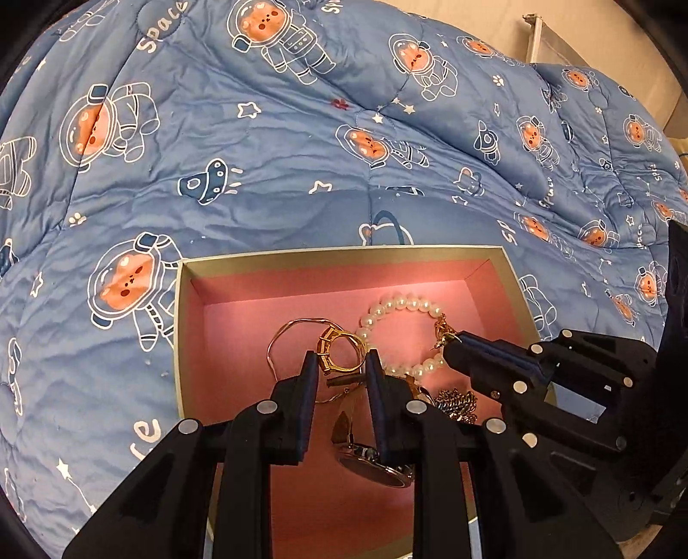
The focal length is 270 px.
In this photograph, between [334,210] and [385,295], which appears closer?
[385,295]

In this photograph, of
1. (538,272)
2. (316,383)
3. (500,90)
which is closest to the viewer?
(316,383)

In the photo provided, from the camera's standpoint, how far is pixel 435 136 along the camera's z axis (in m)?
0.300

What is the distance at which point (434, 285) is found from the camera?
189 millimetres

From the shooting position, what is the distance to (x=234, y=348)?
13.6 cm

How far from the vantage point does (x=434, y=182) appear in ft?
0.920

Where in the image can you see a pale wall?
[486, 21]

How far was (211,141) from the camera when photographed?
0.197 metres

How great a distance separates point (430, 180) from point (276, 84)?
8.19 inches

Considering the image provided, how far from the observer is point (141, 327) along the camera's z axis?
0.123 meters

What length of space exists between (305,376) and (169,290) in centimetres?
10.8

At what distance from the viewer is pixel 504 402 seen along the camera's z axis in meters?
0.096

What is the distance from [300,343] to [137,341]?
0.102m

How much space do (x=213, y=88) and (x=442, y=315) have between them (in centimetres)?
29.7

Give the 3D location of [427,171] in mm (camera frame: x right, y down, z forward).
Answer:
(101, -143, 285)

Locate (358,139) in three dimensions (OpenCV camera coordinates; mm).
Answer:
(17, -169, 263)

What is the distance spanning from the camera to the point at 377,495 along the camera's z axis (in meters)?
0.116

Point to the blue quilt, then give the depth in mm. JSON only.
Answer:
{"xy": [280, 171], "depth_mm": 218}

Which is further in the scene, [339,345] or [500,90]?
[500,90]
